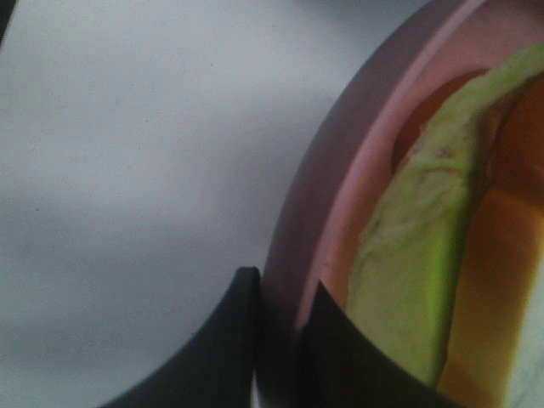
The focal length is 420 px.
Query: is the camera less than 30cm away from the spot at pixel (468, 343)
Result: yes
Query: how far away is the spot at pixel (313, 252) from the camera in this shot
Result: 8.2cm
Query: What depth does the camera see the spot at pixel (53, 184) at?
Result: 21.8cm
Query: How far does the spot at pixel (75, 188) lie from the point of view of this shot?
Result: 22.3cm
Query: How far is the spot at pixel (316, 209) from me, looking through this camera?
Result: 8.4cm
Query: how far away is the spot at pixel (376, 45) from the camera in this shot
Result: 29.5cm
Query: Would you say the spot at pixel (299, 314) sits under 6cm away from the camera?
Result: no
